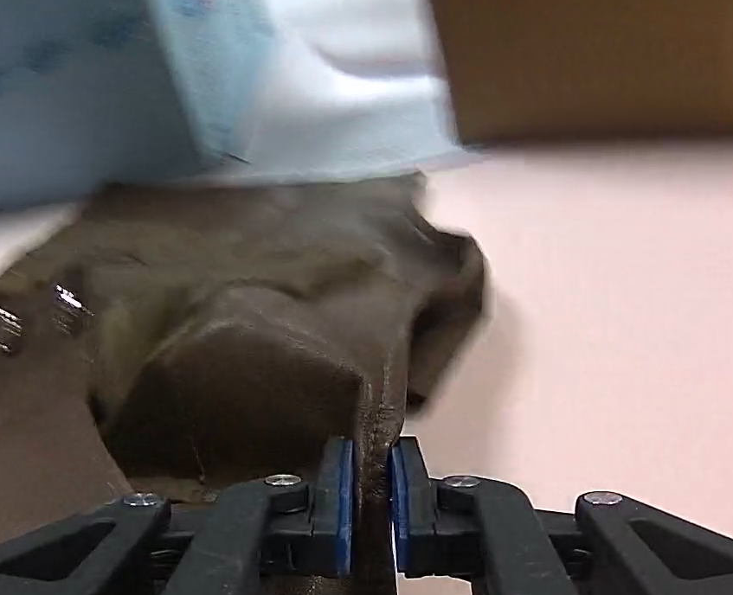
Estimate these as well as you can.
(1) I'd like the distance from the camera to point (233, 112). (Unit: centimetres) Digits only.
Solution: 52.0
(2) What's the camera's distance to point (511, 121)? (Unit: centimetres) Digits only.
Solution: 40.7
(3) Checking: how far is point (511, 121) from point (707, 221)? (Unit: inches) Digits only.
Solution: 6.0
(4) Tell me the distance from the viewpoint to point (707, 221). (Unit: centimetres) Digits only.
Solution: 30.3
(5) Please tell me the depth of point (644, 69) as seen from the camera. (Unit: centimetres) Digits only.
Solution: 35.3
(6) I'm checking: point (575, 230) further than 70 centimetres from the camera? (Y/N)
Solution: N
